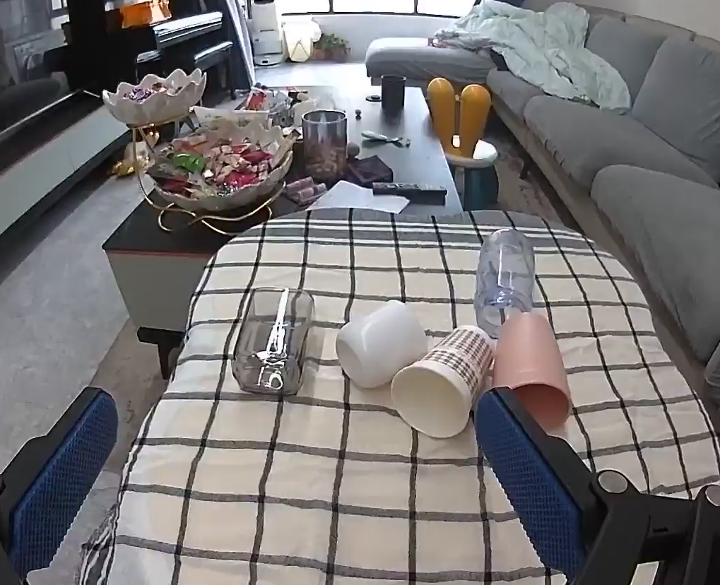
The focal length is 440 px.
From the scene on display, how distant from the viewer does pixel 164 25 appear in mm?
1895

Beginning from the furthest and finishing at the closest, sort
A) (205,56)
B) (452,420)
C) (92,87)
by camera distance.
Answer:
(205,56) > (92,87) > (452,420)

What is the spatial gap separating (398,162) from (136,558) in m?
0.966

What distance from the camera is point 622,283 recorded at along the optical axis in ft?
1.746

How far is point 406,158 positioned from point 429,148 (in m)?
0.114

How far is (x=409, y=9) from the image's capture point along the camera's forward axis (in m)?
3.948

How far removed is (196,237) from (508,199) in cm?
137.6

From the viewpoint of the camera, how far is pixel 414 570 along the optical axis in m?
0.271

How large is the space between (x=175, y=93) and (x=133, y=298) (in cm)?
42.4

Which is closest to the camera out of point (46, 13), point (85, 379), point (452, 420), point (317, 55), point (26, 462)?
point (26, 462)

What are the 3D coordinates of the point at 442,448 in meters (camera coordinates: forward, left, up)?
(0.355, -0.074, -0.134)

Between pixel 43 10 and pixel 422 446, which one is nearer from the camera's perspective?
pixel 422 446

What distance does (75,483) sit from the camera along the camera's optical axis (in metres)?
0.072

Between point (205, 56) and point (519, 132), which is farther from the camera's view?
point (205, 56)

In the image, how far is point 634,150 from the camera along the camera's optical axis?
1213mm

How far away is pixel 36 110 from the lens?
1541 mm

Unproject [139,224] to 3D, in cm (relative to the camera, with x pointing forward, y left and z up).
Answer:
(78.0, 43.8, 13.5)

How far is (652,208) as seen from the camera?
903 millimetres

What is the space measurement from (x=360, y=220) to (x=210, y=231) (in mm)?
304

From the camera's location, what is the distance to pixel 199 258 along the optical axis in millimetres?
714

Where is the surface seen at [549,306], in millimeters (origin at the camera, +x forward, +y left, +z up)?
(497, -233, -20)

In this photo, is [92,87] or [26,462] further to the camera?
[92,87]

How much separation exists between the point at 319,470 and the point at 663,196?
3.641 ft
